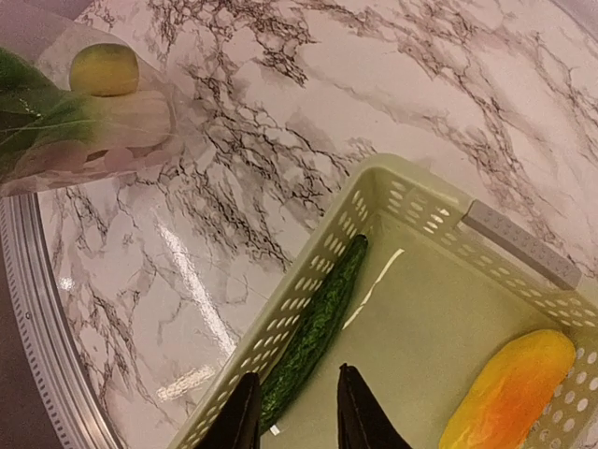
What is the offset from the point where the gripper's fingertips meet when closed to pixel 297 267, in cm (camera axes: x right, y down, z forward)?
(0.2, -2.8, 7.7)

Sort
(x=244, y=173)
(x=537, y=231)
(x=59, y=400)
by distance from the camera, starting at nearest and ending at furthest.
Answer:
(x=537, y=231) < (x=244, y=173) < (x=59, y=400)

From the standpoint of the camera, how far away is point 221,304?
0.878ft

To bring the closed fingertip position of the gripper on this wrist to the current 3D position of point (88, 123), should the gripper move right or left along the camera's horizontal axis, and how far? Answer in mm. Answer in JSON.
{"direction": "left", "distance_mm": 145}

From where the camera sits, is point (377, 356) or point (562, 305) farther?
point (377, 356)

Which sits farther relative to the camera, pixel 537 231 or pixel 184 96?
pixel 184 96

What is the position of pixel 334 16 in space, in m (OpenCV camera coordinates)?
(0.046, -0.220, 0.294)

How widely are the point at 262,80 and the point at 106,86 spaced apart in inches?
5.91

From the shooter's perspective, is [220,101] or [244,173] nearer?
[244,173]

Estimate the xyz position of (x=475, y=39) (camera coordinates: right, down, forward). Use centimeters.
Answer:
(18.2, -18.0, 24.8)

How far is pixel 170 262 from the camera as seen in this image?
289 millimetres

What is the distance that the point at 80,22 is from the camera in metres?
0.47

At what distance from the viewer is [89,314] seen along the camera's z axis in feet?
1.01

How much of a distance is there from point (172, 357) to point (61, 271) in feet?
0.67

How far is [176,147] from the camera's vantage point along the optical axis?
0.31 meters

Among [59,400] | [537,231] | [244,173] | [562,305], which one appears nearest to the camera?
[562,305]

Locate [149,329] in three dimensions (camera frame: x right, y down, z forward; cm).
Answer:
(-13.9, 10.5, 28.3)

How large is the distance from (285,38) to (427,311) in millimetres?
294

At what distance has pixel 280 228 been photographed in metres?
0.27

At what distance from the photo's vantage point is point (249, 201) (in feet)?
0.91

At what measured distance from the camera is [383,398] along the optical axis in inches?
8.36

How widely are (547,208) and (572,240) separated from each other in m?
0.04

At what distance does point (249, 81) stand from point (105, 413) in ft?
1.32

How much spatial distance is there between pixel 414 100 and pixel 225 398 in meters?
0.28

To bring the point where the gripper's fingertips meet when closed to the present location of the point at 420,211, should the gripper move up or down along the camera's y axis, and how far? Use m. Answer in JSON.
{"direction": "up", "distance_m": 0.058}

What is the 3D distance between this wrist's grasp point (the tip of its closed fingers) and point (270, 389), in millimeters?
132

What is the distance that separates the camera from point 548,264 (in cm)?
13.2
